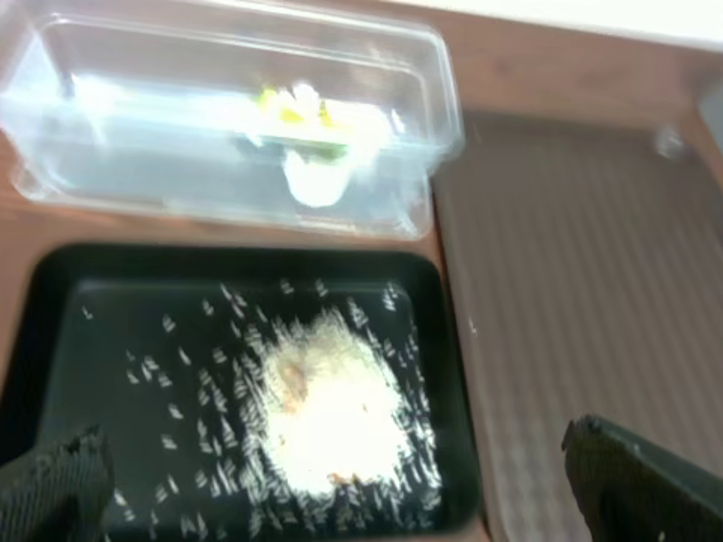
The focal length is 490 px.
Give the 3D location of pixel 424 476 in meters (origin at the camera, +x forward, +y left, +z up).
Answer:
(0.318, -0.040, -0.133)

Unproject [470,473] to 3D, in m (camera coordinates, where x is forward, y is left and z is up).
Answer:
(0.309, -0.068, -0.127)

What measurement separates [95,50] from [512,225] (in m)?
0.38

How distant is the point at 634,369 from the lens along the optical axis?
1.278 ft

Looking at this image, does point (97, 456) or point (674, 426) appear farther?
point (674, 426)

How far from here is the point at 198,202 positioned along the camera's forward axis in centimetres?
37.6

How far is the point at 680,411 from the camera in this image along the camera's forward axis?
14.95 inches

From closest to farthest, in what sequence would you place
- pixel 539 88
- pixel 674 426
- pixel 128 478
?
pixel 128 478
pixel 674 426
pixel 539 88

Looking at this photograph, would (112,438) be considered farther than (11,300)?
No

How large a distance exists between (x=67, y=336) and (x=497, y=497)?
0.986 ft

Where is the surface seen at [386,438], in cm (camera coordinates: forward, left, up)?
(32.3, -1.6, -11.1)

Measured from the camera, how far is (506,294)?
0.40m

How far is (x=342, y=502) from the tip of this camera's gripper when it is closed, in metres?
0.23

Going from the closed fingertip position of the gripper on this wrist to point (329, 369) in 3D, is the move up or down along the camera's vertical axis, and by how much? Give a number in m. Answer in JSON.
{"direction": "down", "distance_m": 0.034}

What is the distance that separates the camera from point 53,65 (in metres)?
0.37

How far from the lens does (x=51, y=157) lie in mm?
327

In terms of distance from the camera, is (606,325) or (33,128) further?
(606,325)

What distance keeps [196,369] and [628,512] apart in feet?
0.95

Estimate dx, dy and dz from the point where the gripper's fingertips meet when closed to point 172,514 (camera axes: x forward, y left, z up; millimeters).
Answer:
(181, 104, -107)

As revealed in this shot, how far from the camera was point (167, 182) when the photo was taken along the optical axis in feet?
1.17

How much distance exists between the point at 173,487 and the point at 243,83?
0.33 m

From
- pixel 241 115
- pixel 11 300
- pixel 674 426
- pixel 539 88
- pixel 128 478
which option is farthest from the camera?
pixel 539 88

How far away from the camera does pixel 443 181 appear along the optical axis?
1.462 feet

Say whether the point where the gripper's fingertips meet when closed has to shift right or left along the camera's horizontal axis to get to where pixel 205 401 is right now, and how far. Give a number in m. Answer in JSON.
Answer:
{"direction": "left", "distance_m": 0.095}

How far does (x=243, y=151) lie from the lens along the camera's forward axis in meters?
0.33

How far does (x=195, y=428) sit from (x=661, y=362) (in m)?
0.36

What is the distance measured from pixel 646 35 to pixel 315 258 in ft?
1.85
